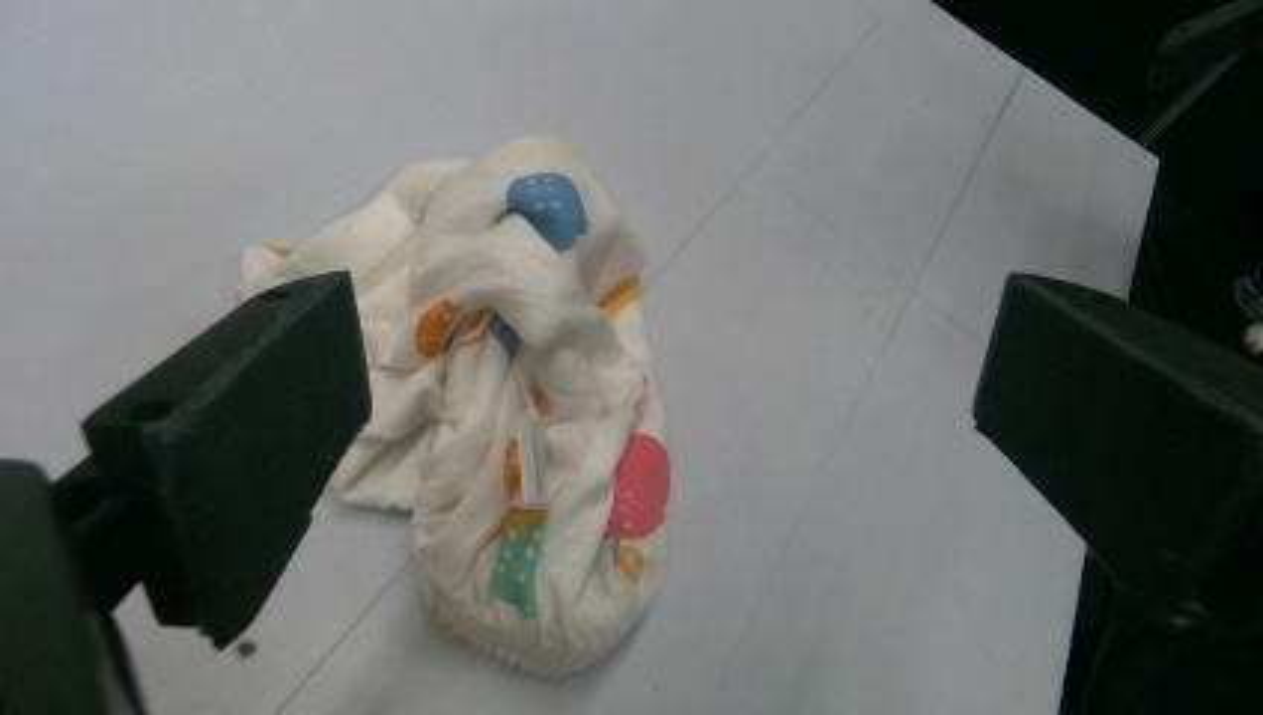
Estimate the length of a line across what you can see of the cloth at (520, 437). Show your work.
Physical size: about 15.3 cm
Opposite edges: (396, 181), (618, 639)
Apparent size = sqrt((618 - 396)^2 + (639 - 181)^2) = 509 px
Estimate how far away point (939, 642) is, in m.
0.22
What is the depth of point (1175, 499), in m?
0.07
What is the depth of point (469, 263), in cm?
17.0
